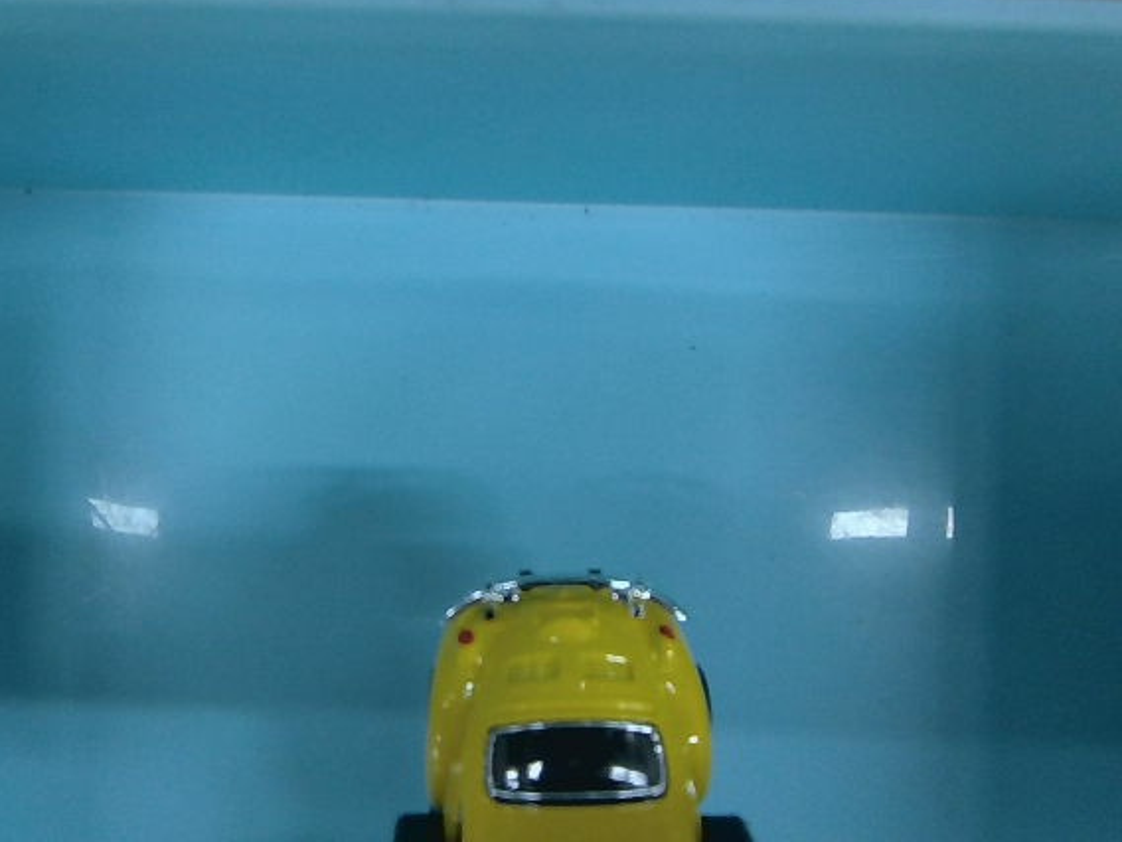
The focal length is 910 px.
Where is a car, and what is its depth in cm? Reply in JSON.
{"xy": [571, 692], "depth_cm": 13.4}
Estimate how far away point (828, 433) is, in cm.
21.7
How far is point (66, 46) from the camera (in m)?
0.138
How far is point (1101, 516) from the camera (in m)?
0.215
